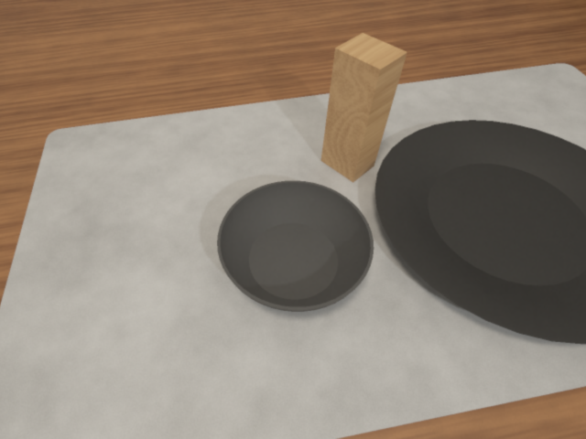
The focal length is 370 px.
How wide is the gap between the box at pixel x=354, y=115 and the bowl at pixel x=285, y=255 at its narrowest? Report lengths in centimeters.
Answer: 4.7
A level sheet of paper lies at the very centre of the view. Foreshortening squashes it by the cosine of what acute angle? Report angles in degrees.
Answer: 37
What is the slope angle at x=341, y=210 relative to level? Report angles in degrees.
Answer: 62
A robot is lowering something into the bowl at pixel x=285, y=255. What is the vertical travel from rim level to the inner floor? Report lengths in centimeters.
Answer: 2.9
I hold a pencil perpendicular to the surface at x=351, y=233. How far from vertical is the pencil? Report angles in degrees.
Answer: 55
